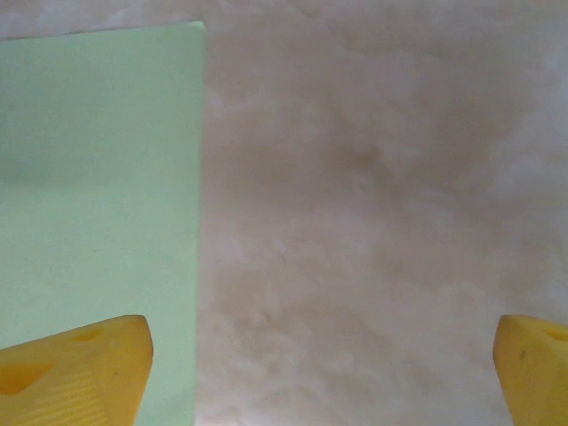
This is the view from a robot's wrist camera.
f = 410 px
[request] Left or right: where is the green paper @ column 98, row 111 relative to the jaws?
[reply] Left
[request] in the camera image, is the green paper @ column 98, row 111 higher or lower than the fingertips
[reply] Higher
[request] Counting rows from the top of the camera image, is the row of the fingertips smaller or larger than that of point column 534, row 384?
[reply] Smaller
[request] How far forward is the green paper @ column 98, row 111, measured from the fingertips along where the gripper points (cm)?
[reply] 13.2 centimetres
